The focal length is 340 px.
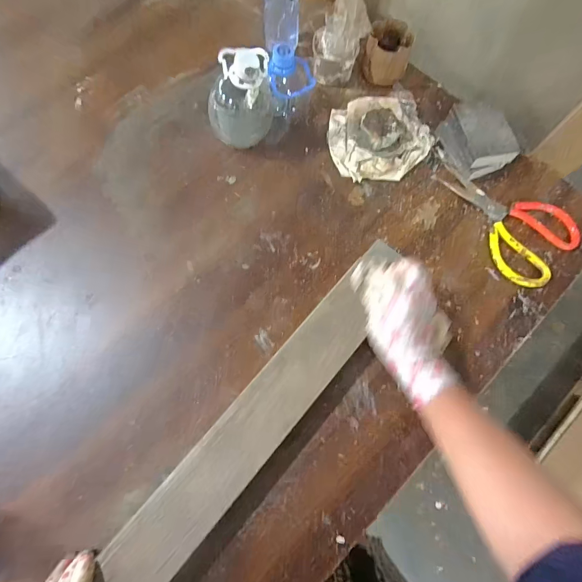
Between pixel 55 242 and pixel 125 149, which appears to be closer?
pixel 55 242

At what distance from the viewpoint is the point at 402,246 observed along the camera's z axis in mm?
491

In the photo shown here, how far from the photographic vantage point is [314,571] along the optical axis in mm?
377

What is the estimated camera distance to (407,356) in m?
0.378

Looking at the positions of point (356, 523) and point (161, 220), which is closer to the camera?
point (356, 523)

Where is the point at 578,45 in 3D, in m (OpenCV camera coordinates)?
(0.390, -0.333, 0.458)

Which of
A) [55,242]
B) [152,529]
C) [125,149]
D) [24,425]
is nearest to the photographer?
[152,529]

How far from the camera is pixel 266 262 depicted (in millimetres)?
481

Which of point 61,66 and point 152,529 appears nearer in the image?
point 152,529

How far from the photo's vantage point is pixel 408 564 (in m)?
1.116

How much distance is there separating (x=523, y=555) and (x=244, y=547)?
276 mm

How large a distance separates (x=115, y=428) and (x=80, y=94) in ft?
1.701

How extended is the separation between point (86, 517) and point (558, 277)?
2.232 feet

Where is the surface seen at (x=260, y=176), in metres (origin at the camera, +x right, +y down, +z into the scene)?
(-0.047, -0.176, 0.519)

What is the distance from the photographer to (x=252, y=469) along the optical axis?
38.1 cm

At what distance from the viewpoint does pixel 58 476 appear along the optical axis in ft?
1.314

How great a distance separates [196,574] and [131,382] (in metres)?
0.228

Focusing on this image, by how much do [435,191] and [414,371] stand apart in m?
0.292

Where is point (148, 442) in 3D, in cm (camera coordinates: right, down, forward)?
(-17.4, 18.5, 41.2)

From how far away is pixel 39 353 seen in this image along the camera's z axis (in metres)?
0.441

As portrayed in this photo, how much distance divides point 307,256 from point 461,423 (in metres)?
0.275

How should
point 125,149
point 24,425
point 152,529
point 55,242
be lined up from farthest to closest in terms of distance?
point 125,149, point 55,242, point 24,425, point 152,529

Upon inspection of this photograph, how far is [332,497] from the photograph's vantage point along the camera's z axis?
0.399 meters
